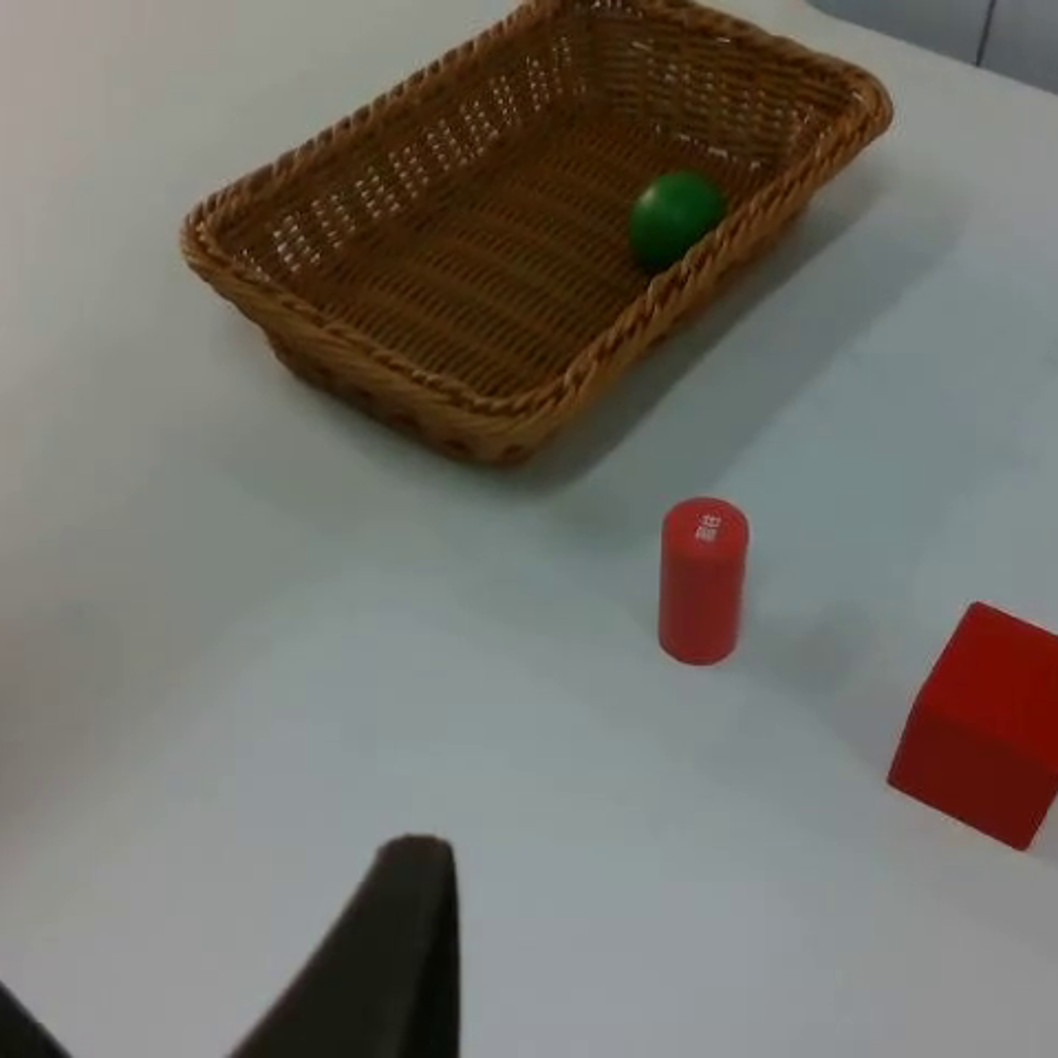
(1) To make the cube seen at [1001, 724] bump the ball by a sideways shove, should the shove go leftward or rightward, as the camera sees it?
Solution: leftward
(2) If you covered the half of the photo that does show the cylinder seen at [706, 578], which half would stay visible, right or left?
Solution: left
(3) Trimming the picture from its left side, which would disappear sooner: the cube seen at [1001, 724] or the ball?
Solution: the ball
